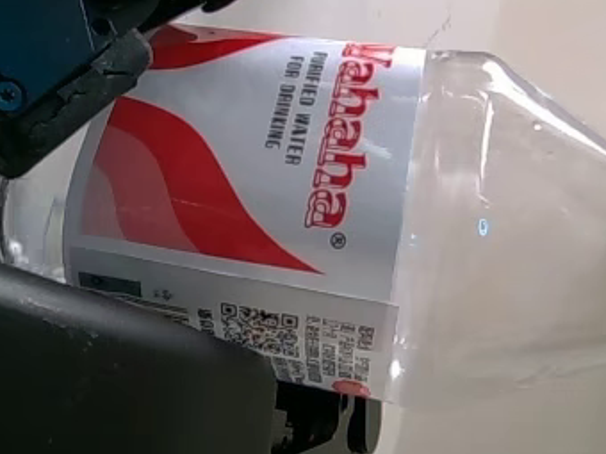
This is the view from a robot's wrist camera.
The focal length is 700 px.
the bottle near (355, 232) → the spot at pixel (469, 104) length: 1.0 inches.
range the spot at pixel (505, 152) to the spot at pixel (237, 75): 1.5 inches.
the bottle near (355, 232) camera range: 3.6 inches.
